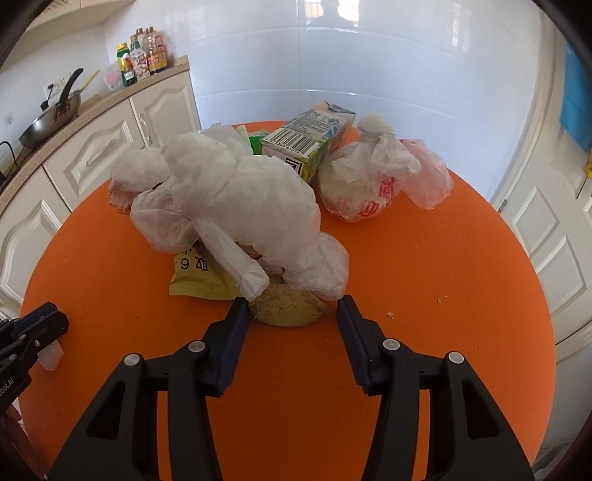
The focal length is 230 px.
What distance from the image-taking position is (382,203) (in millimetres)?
143

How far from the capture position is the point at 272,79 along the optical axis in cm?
83.3

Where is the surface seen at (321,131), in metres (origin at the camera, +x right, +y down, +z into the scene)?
(0.025, -0.090, 0.167)

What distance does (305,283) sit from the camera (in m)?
0.104

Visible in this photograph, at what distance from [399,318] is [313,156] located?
0.122m

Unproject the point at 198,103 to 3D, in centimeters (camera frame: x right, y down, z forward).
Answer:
(-48.0, -73.5, 95.7)

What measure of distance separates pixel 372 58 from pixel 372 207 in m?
0.956

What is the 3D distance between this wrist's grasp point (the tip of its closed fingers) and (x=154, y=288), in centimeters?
9.7

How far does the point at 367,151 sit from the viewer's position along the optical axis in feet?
0.468

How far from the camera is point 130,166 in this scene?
114 millimetres

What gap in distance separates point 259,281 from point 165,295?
0.084m

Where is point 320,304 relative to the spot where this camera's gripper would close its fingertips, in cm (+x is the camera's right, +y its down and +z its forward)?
(1.5, -0.4, -1.2)

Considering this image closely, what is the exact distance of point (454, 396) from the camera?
4.4 centimetres

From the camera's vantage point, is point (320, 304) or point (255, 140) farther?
point (255, 140)

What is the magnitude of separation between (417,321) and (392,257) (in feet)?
0.162

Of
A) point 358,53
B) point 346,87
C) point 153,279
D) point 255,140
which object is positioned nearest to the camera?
point 153,279

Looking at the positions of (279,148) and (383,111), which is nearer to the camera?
(279,148)

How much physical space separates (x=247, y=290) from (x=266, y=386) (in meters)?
0.055

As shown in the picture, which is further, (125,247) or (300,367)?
(125,247)

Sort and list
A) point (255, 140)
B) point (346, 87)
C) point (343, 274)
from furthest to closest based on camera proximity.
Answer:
point (346, 87) > point (255, 140) > point (343, 274)

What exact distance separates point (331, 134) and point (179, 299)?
16.9 centimetres

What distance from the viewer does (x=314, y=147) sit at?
0.154m

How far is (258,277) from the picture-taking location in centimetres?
9.4

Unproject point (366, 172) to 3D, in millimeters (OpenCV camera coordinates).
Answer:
(49, -46, 136)

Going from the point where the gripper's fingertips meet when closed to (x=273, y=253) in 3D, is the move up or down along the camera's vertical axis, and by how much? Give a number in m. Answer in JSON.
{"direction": "up", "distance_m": 0.032}

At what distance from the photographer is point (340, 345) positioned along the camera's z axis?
4.51 inches

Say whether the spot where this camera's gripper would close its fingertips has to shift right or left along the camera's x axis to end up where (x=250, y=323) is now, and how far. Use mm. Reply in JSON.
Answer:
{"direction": "left", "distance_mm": 24}
